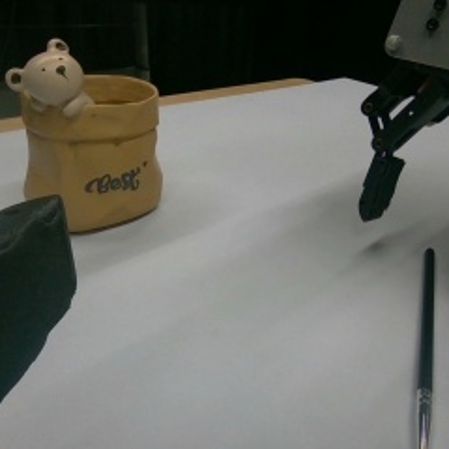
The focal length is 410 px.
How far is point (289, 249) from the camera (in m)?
0.250
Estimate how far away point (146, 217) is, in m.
0.268
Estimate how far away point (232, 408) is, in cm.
15.5
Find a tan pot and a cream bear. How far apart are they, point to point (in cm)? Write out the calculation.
Tan pot: pixel (92, 161), depth ~ 22.3 cm
Cream bear: pixel (49, 79), depth ~ 19.2 cm
Gap in the image plane ~ 3.5 cm
Depth gap = 22.3 - 19.2 = 3.1 cm
Total distance = sqrt(gap in the image plane**2 + depth gap**2) = sqrt(3.5**2 + 3.1**2) = 4.7 cm
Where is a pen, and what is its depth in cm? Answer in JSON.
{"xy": [429, 275], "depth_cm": 22.9}
